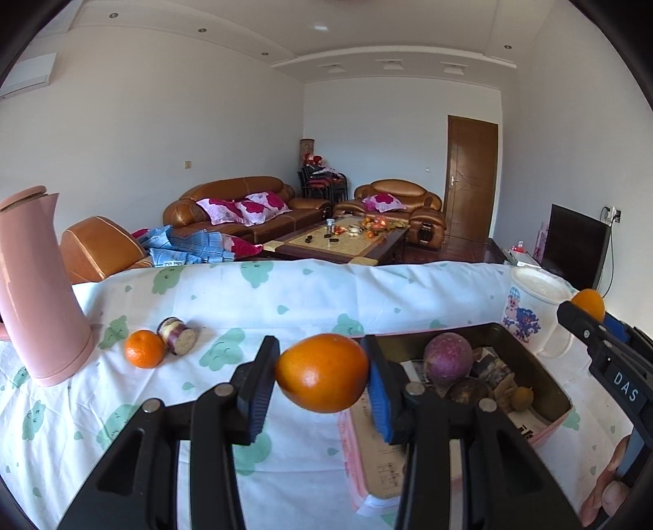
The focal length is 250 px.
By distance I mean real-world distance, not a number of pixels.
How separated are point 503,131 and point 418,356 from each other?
178.83 inches

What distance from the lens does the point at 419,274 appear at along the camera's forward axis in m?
0.329

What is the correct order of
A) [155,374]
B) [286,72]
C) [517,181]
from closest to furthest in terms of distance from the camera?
[155,374] < [517,181] < [286,72]

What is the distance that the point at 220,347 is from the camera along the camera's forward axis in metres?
0.264

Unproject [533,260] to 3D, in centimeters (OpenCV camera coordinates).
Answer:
(167.3, -14.6, 141.0)

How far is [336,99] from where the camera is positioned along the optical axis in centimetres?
365.5

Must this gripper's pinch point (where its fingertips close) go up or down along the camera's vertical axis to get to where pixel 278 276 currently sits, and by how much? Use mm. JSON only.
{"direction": "up", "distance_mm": 38}

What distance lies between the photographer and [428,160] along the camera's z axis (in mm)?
3496

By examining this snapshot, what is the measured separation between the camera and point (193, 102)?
2060 millimetres

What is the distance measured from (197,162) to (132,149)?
2.865 ft

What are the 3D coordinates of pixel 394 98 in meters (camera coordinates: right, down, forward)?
(1.273, -3.061, 3.277)

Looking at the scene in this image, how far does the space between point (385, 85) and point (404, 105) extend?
0.506m

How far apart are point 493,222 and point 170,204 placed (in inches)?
184.43

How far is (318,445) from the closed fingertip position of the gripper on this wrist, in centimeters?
10.1

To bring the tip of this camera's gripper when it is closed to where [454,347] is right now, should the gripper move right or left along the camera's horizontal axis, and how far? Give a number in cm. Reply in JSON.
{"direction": "right", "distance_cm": 12.3}

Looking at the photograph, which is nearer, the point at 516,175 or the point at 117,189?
the point at 117,189

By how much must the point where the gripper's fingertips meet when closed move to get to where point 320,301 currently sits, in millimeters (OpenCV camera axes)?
(1, -7, 174)

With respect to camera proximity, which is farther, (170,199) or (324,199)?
(324,199)

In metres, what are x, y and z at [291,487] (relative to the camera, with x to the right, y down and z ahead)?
(-0.020, 0.146, 0.128)

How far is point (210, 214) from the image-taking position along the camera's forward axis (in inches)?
84.43

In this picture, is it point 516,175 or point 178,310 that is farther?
point 516,175

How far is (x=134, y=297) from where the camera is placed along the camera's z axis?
282 mm

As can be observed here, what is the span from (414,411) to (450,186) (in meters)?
4.360

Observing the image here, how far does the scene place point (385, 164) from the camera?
380.5 cm

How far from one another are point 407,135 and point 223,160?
2903mm

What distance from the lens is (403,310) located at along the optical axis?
0.979ft

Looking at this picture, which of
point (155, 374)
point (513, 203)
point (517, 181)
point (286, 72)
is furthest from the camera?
point (286, 72)
